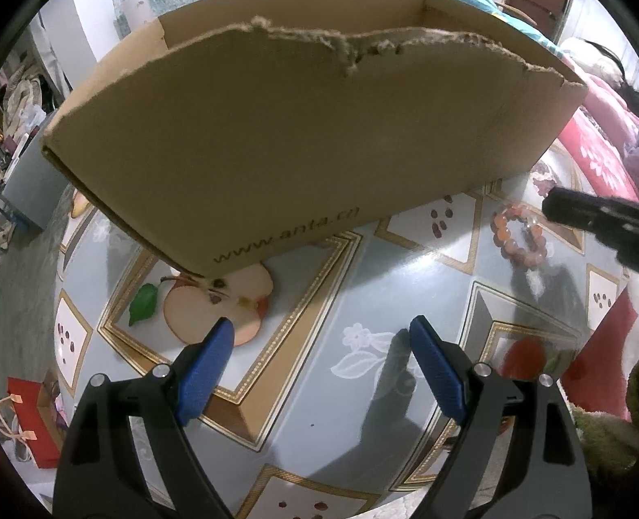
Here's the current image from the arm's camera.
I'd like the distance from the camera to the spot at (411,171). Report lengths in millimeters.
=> 104 millimeters
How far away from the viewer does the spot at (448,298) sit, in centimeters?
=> 12.7 centimeters
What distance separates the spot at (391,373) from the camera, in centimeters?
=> 11.3 centimeters
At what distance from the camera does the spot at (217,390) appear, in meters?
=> 0.109 meters
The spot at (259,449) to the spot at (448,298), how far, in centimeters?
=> 13.1 centimeters
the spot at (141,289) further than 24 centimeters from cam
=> no
